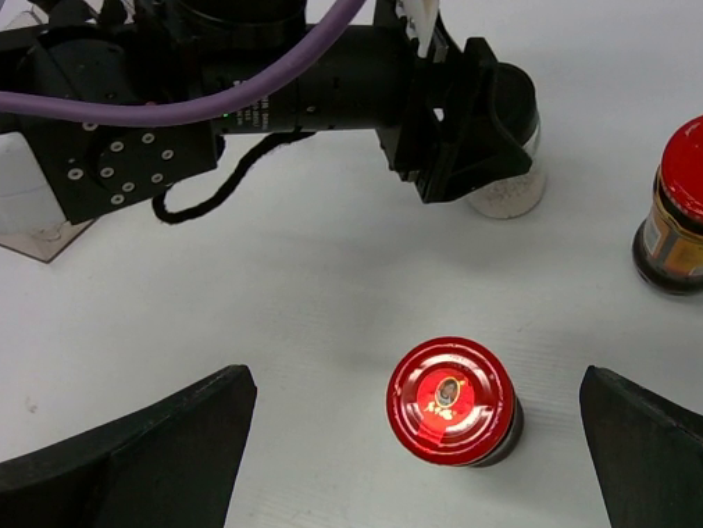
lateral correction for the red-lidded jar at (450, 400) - Right.
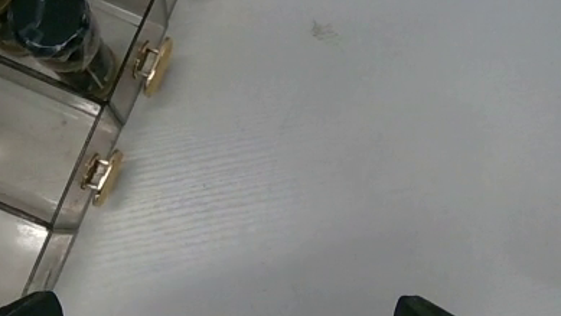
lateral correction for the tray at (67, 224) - Left.
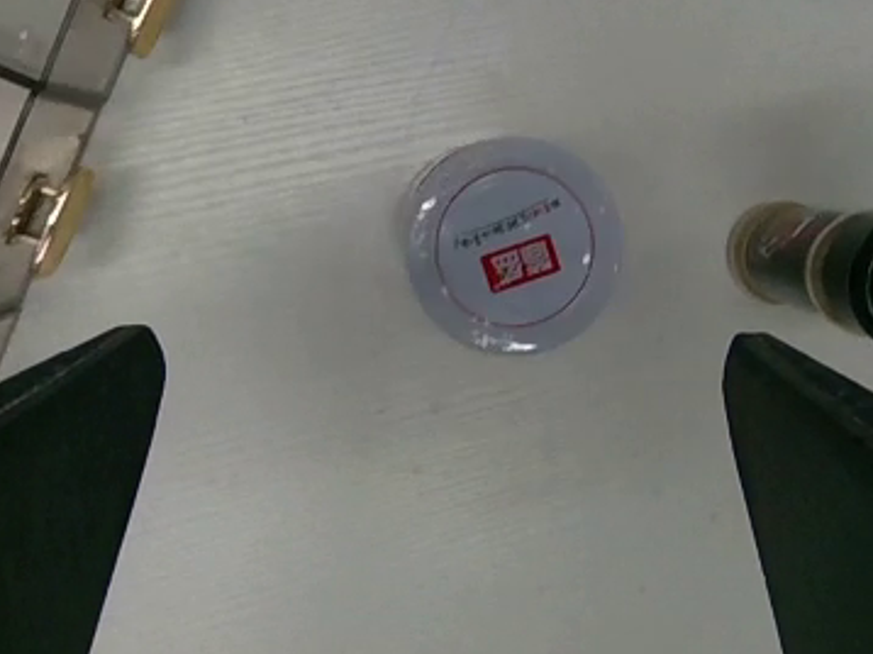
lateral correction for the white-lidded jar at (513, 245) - Right.
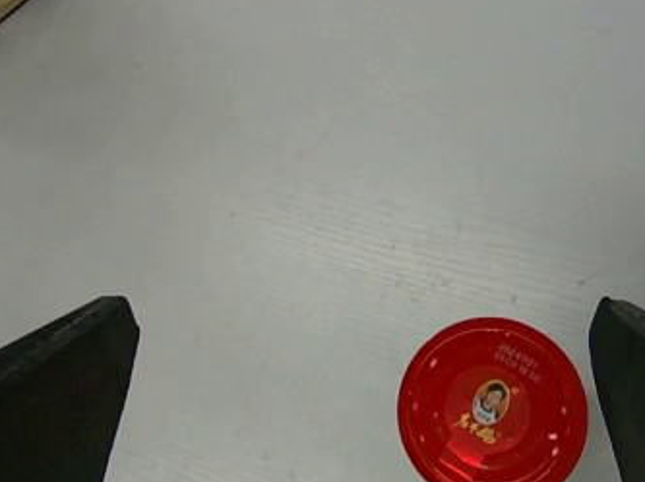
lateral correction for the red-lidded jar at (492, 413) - Right.
